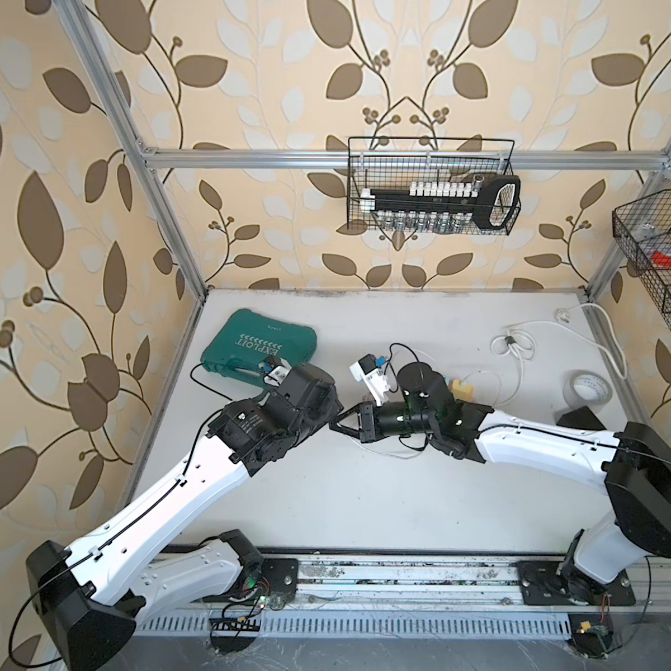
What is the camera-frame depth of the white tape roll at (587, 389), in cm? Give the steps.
Opposite edges: (562, 386), (612, 392)
True size ≈ 11.4 cm
Size in pixels = sqrt((612 - 562)^2 + (392 - 386)^2) = 50 px
Focal length ≈ 410 px
Distance from the camera = focal length * true size / size in pixels = 410 * 11.4 / 50 = 93.5 cm
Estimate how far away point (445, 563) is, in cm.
78.2
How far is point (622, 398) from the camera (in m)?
1.01
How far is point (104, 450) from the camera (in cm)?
84.8
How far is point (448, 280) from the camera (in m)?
1.23
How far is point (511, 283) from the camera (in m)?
1.25
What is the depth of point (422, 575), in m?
0.76
